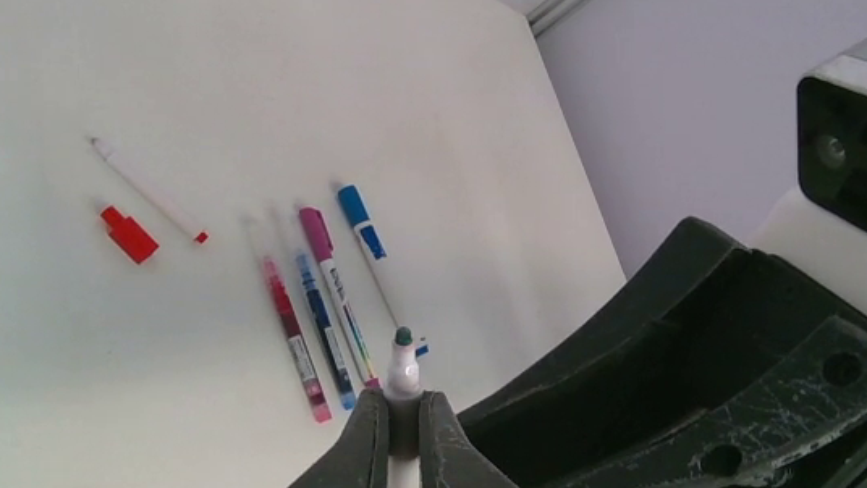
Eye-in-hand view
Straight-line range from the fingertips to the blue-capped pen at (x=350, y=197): 14.4 in.
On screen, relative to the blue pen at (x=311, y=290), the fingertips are lower.
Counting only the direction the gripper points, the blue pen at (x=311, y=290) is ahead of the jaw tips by 8.6 in.
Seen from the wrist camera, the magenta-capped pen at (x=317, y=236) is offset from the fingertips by 2.5 in to the left.
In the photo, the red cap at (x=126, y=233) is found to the left of the gripper.
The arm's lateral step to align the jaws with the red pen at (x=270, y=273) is 3.5 in to the left.
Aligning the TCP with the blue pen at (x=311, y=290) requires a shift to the left.
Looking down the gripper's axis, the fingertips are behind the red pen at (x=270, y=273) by 8.5 in.
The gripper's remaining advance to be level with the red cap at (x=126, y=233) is 7.4 in.
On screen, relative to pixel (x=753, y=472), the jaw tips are higher.
